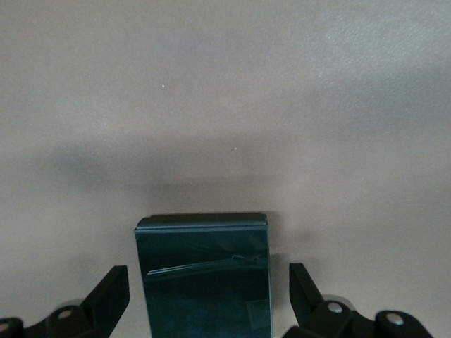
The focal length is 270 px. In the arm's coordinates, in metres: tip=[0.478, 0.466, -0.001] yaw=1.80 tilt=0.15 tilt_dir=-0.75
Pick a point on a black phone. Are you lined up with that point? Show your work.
Black phone: pixel (204, 267)
Spot straight below the gripper: (209, 269)
Offset right in the picture ≈ 0.003 m
Offset up in the picture ≈ 0.016 m
Picture right, in the arm's axes = (cos(yaw), sin(yaw)) = (cos(1.80), sin(1.80)) = (-0.227, 0.974)
Picture up, in the arm's axes = (-sin(yaw), cos(yaw)) = (-0.974, -0.227)
Move = offset right * picture right + offset up * picture up = 0.003 * (-0.227, 0.974) + 0.016 * (-0.974, -0.227) = (-0.016, -0.001) m
Target = tip + move = (0.478, 0.466) + (-0.016, -0.001) = (0.462, 0.465) m
Length of the move = sqrt((-0.016)^2 + (-0.001)^2) = 0.016 m
Lined up (within 0.02 m)? 0.016 < 0.02, so yes
